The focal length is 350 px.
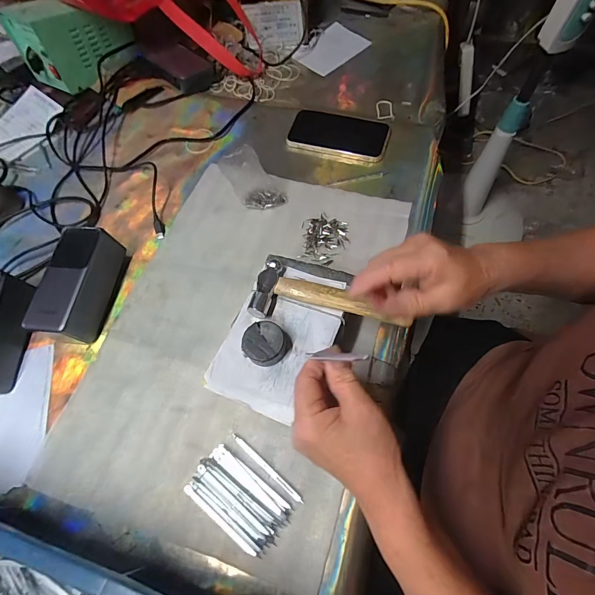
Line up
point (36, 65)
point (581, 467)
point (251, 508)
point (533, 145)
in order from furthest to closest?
point (533, 145), point (36, 65), point (251, 508), point (581, 467)

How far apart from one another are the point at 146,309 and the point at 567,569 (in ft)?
1.434

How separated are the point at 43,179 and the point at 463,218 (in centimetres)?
94.5

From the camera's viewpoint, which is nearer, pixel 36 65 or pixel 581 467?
pixel 581 467

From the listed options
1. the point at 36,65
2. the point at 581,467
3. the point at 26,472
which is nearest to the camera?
the point at 581,467

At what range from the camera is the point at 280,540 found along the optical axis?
316mm

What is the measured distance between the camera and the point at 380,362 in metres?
0.378

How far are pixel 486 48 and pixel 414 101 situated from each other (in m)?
0.838

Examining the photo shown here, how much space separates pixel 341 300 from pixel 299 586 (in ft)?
0.830

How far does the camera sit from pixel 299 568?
30.7cm

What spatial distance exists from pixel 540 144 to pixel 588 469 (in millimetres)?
1338

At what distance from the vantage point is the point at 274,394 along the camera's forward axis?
31.4 cm

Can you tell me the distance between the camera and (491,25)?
3.706ft

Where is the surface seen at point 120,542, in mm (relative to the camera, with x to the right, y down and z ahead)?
(-160, 225, 330)

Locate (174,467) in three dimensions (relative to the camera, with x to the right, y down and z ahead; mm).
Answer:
(-120, 169, 354)

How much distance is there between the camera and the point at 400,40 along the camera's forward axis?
638mm

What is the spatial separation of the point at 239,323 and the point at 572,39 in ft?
2.353

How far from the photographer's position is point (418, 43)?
637mm

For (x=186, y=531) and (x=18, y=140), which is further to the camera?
(x=18, y=140)

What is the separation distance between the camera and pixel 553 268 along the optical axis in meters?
0.280

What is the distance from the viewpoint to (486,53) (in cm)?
110.8

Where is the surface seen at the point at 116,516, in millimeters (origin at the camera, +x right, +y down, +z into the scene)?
(-169, 207, 341)

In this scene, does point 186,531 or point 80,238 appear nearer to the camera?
point 186,531
